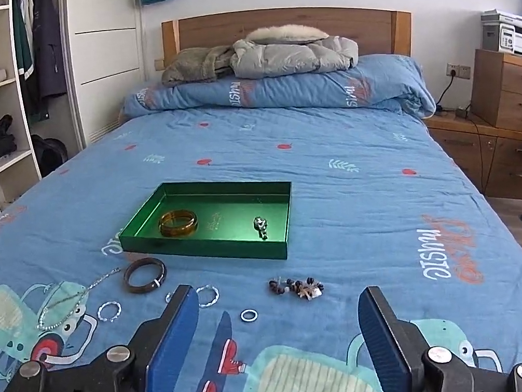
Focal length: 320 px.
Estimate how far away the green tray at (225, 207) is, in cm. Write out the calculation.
Real span ≈ 30.6 cm
Edge pixels: (134, 215), (288, 220)
Span in the image = √((288 - 134)² + (220 - 215)²) = 154 px
Distance = focal length × real span / span in the image = 320 × 30.6 / 154 = 63.6 cm
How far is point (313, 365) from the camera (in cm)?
34.0
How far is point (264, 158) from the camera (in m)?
0.888
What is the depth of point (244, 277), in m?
0.471
